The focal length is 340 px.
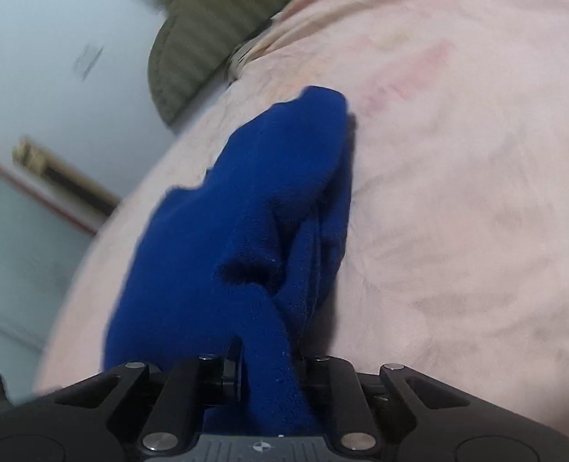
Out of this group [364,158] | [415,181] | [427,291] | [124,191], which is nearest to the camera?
[427,291]

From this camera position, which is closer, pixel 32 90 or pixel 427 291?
pixel 427 291

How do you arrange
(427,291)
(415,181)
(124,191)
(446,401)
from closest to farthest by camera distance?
(446,401)
(427,291)
(415,181)
(124,191)

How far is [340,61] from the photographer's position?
29.5 cm

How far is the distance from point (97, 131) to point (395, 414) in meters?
1.688

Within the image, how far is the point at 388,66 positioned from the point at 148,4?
4.716 feet

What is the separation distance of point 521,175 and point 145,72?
155.4 cm

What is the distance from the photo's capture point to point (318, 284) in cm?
14.5

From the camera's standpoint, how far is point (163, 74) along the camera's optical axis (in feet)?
4.271

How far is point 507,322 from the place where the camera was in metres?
0.086

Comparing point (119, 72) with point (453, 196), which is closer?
point (453, 196)

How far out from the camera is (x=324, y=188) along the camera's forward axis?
6.85 inches

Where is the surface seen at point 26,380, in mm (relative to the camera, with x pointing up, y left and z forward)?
(-503, 896, 827)

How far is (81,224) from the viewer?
161.2 cm

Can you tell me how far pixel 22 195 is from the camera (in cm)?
138.5

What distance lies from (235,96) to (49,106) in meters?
1.307

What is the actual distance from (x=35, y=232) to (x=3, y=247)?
240 millimetres

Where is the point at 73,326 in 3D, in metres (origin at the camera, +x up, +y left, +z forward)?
(-0.184, 0.421, 0.559)

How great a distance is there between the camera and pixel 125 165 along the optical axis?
1.508 m

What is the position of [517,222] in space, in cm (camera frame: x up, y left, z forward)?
(0.5, -8.4, 10.0)

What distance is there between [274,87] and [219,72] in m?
1.139

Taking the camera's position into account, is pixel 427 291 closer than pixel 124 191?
Yes

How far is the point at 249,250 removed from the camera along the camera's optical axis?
0.141m
